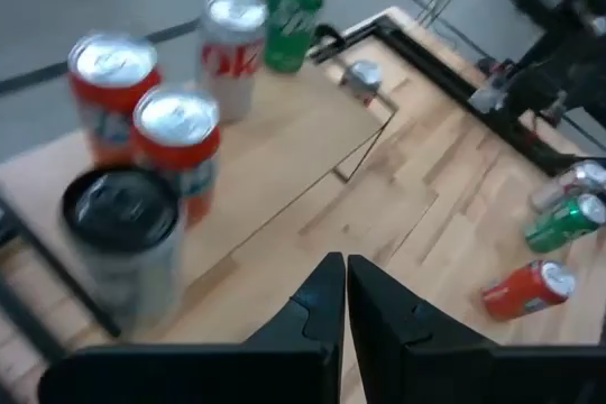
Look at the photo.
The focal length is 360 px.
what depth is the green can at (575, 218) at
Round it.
0.60 meters.

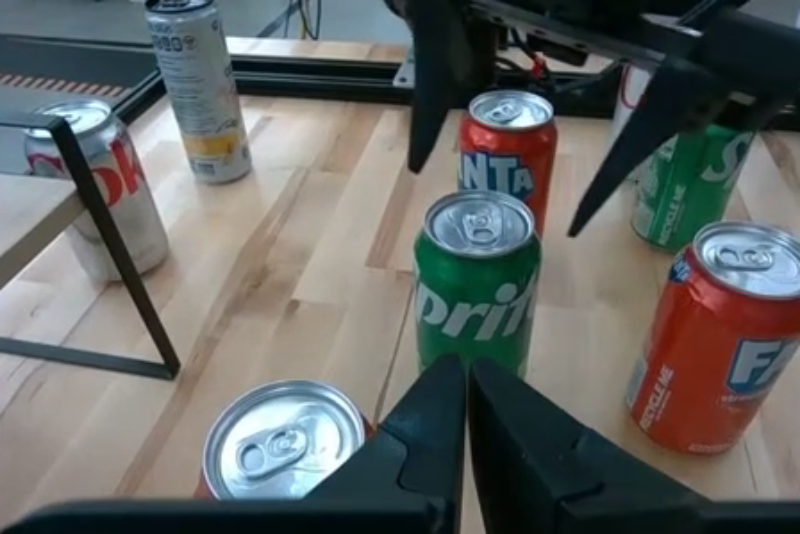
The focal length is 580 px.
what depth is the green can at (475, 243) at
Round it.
0.27 meters.

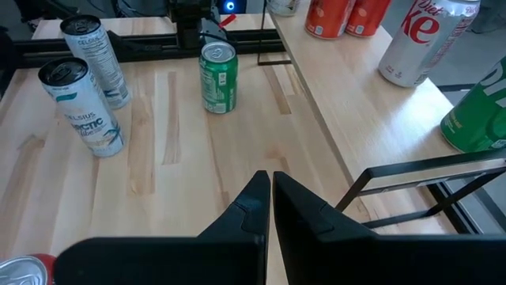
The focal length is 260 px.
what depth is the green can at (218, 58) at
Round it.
0.41 meters.

